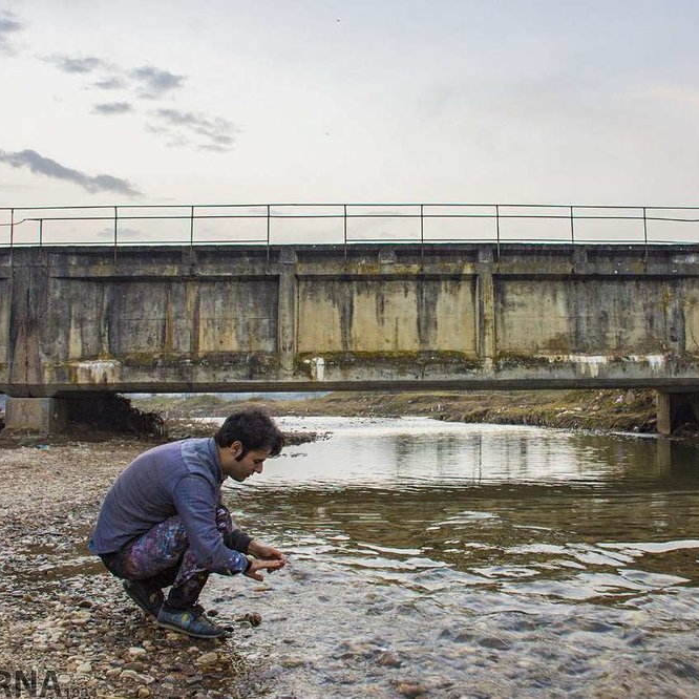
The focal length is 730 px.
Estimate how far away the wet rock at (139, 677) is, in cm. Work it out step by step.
Edges: (121, 672), (154, 681)
True size ≈ 19.4 cm
Size in pixels = √((154 − 121)² + (681 − 672)²) = 34 px
Distance from the camera = focal length × true size ÷ size in pixels = 730 × 19.4 ÷ 34 = 416.5 cm
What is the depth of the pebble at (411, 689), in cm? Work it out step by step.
Edges: (396, 690), (427, 690)
True size ≈ 17.1 cm
Size in pixels = 427 − 396 = 31 px
Distance from the camera = focal length × true size ÷ size in pixels = 730 × 17.1 ÷ 31 = 402.7 cm
